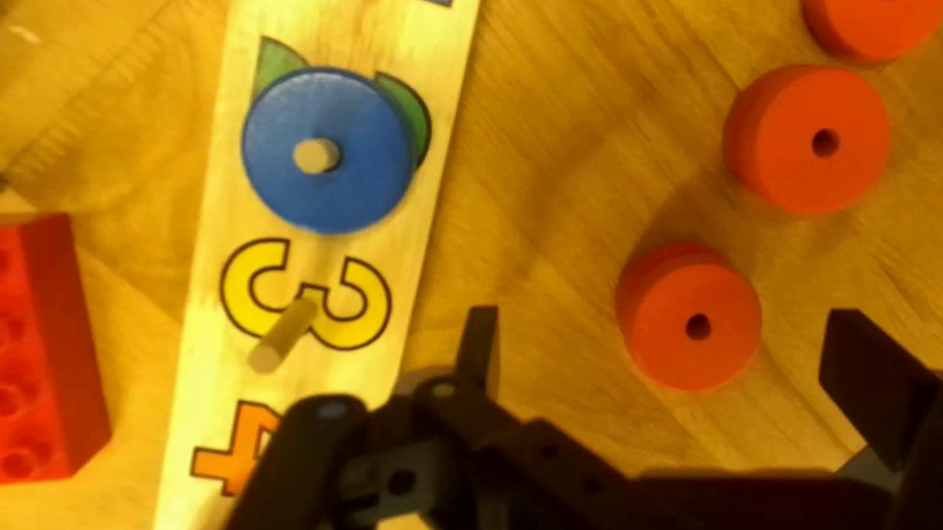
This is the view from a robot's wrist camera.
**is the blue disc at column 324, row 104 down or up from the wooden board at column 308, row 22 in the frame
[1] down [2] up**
1

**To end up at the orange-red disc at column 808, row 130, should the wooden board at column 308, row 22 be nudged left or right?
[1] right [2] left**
1

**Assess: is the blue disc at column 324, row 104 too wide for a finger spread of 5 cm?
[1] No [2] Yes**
1

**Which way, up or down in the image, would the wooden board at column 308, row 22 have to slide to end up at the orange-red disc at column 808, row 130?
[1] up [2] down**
2

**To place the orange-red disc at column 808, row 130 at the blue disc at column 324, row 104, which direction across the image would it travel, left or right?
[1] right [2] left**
2

